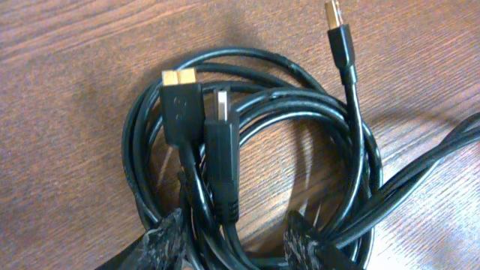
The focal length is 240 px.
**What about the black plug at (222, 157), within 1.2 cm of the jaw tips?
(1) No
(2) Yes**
1

